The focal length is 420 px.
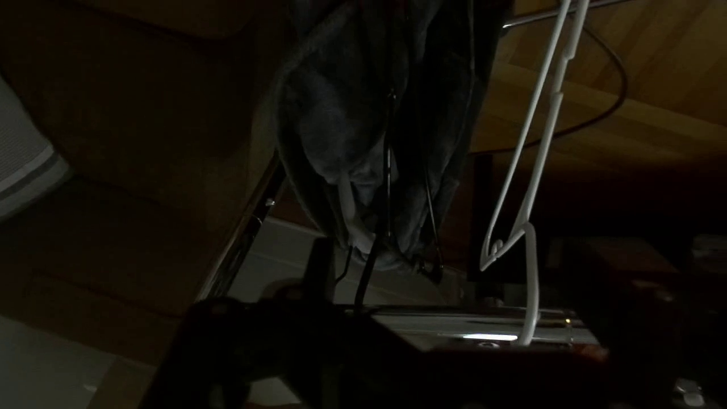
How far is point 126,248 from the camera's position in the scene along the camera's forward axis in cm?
106.1

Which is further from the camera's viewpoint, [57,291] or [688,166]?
[688,166]

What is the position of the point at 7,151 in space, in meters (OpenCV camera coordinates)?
(-0.726, -0.111, 0.843)

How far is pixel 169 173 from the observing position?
0.941 metres

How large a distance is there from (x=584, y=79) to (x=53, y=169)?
4.206 feet

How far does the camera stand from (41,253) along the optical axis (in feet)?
3.212

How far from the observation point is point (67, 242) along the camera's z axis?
100.9 centimetres

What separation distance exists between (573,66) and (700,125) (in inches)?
14.41

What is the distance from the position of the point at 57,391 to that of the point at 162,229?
0.589 m

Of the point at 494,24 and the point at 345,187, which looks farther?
the point at 494,24

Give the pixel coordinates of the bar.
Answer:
(443, 324)

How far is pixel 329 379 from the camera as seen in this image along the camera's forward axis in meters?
0.097

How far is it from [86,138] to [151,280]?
0.371 metres

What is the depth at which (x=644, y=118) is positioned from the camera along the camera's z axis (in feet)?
3.501

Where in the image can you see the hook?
(532,273)

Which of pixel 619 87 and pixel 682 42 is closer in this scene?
pixel 682 42

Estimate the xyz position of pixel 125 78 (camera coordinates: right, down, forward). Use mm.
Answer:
(-428, -228, 742)

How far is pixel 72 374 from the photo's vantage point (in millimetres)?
1231

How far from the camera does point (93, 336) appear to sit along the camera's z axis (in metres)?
0.984
